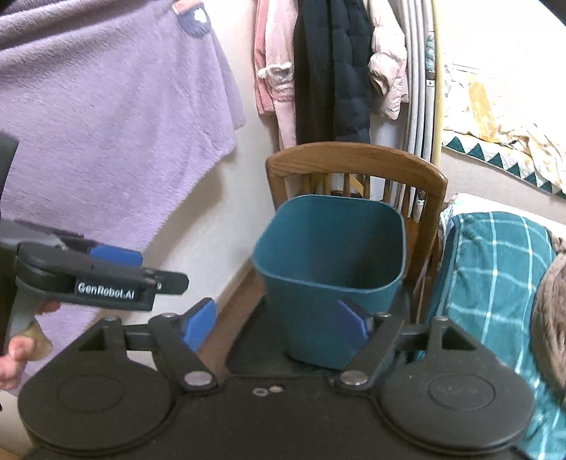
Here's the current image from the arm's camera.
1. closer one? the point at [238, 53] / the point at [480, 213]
Should be the point at [480, 213].
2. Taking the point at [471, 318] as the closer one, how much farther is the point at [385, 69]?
Depth difference is 0.398 m.
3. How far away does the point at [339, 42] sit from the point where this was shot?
Depth: 0.699 m.
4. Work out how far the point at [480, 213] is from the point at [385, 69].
About 0.635 m apart.
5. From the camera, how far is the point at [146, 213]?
The point at [146, 213] sits about 0.575 m away.
